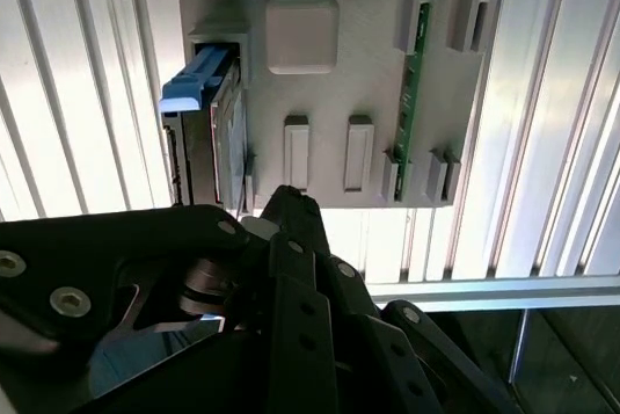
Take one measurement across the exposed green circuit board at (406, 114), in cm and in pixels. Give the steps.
Actual span ≈ 13.5 cm
Endpoints: (395, 199), (421, 5)
Apparent span = √((421 − 395)² + (199 − 5)²) = 196 px
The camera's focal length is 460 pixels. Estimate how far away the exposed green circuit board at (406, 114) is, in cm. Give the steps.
Distance from the camera = focal length × actual span ÷ apparent span = 460 × 13.5 ÷ 196 = 31.7 cm
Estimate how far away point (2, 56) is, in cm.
33.0
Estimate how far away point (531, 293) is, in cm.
42.9
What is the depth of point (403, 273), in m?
0.423
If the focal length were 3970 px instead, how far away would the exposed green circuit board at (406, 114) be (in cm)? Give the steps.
Distance from the camera = focal length × actual span ÷ apparent span = 3970 × 13.5 ÷ 196 = 273.4 cm
